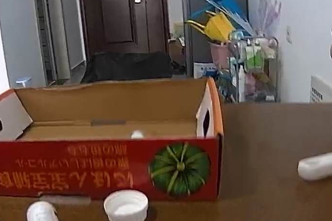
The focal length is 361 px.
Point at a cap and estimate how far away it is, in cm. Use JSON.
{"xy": [125, 207], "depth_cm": 33.5}
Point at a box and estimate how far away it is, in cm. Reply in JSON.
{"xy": [79, 174], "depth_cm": 36.7}
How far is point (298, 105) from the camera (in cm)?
60.8
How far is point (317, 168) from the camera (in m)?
0.357
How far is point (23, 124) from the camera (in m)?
0.584
